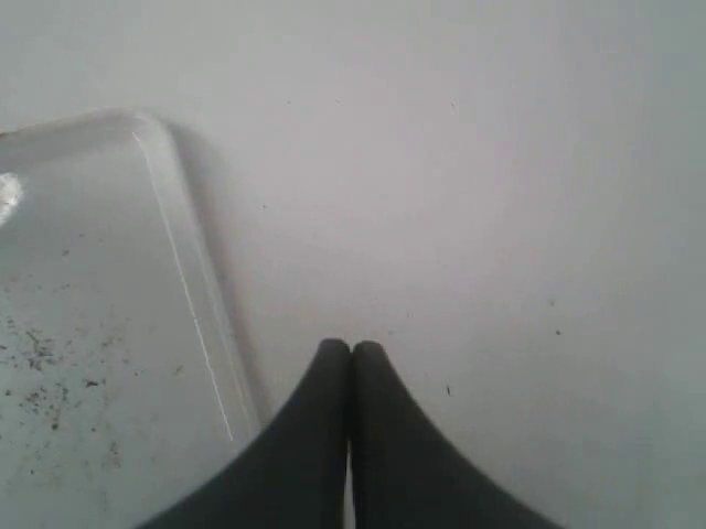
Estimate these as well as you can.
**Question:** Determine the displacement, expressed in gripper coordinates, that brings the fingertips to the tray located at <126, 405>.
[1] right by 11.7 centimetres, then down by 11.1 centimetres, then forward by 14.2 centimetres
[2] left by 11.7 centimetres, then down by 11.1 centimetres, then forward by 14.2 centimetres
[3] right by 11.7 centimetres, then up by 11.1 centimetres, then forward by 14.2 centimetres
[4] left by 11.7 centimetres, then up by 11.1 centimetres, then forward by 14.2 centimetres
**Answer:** [2]

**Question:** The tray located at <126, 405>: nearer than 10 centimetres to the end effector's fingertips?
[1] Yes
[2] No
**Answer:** [2]

